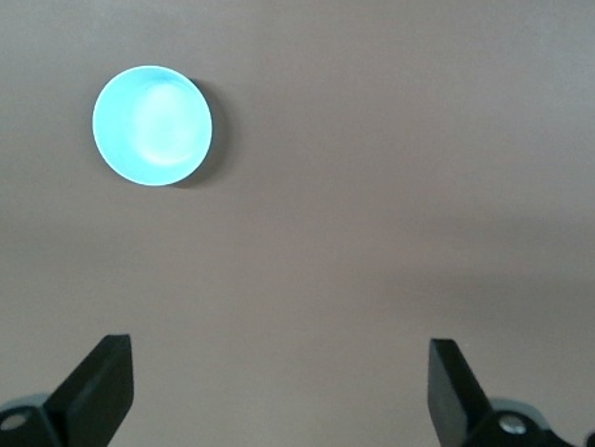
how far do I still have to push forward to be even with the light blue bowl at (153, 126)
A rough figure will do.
39 cm.
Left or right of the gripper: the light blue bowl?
Left.
